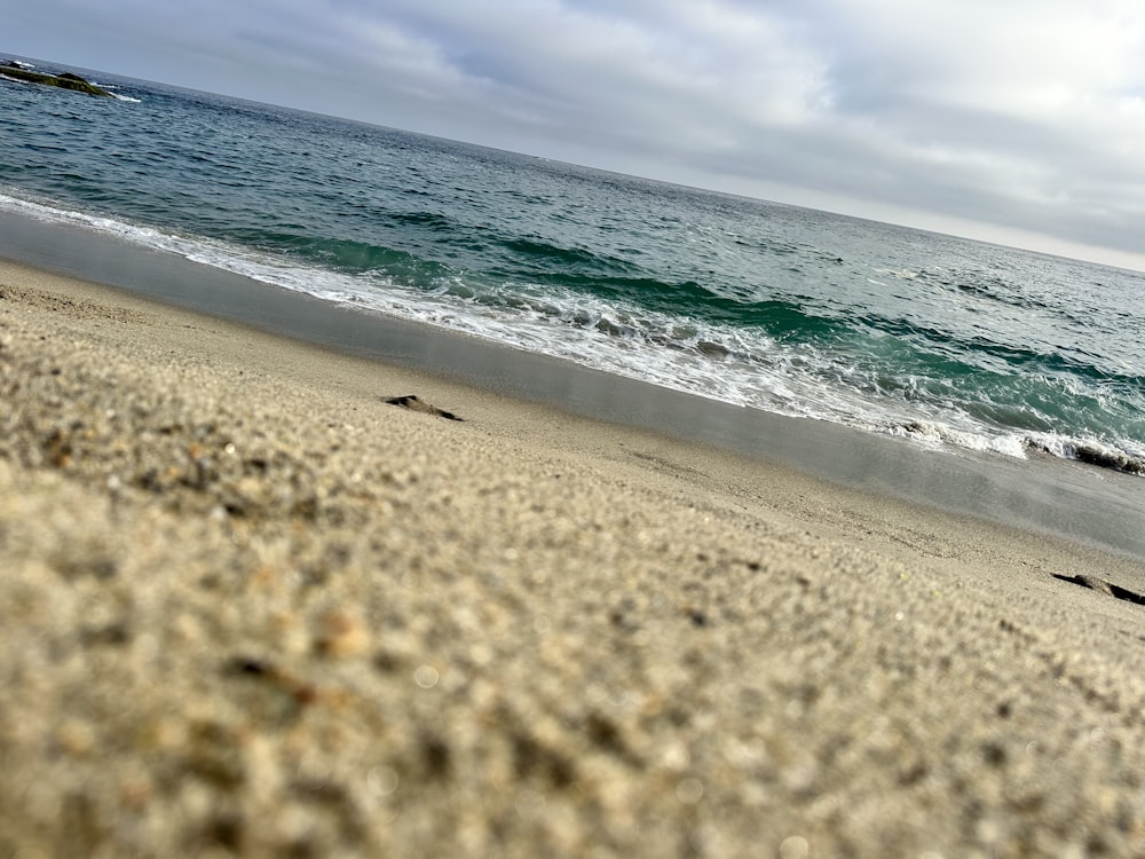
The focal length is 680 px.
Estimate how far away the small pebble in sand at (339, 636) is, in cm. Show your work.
Edges: (314, 638), (370, 638)
Physical size ≈ 11.9 cm
Size in pixels = 370 − 314 = 56 px
Depth = focal length × physical size / size in pixels = 680 × 11.9 / 56 = 144.5 cm
